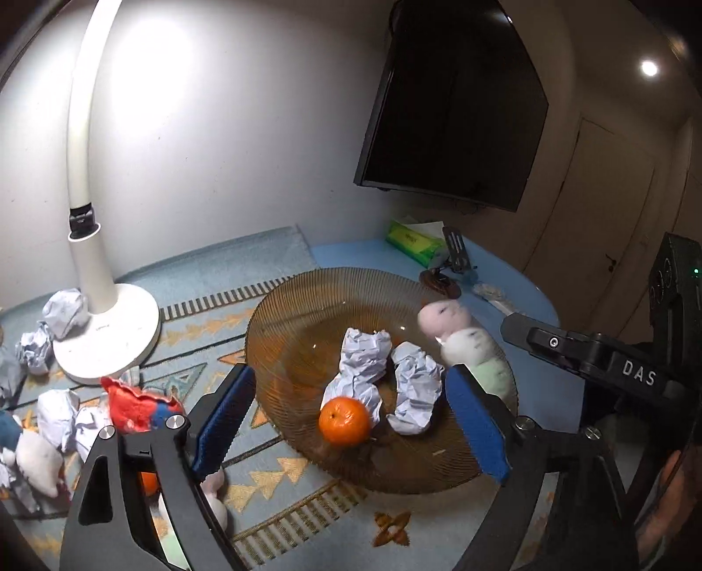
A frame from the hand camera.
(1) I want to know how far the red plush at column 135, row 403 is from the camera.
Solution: The red plush at column 135, row 403 lies at roughly 0.151 m from the camera.
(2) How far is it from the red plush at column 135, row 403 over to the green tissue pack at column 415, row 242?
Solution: As the crow flies, the red plush at column 135, row 403 to the green tissue pack at column 415, row 242 is 0.580 m.
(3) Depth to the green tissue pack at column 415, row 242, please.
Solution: Along the camera's viewing axis, the green tissue pack at column 415, row 242 is 0.591 m out.
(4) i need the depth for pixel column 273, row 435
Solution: Seen from the camera, pixel column 273, row 435 lies at a depth of 0.212 m.
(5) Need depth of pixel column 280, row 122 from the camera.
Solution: Pixel column 280, row 122 lies at roughly 0.330 m from the camera.
